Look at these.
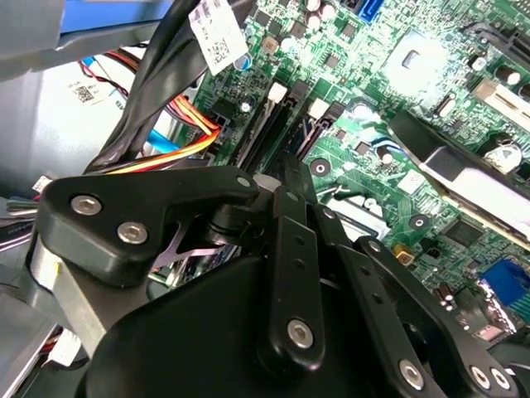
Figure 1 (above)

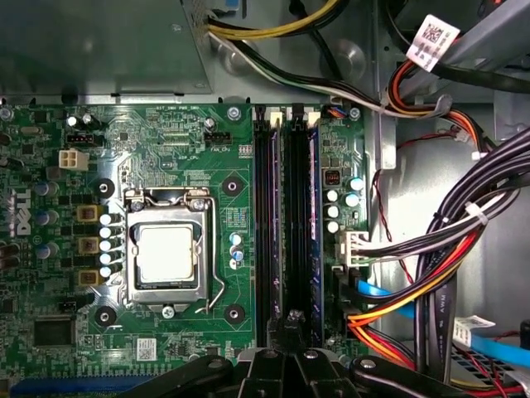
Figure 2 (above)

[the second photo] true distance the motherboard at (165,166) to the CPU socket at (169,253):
51mm
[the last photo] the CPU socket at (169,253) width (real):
48mm
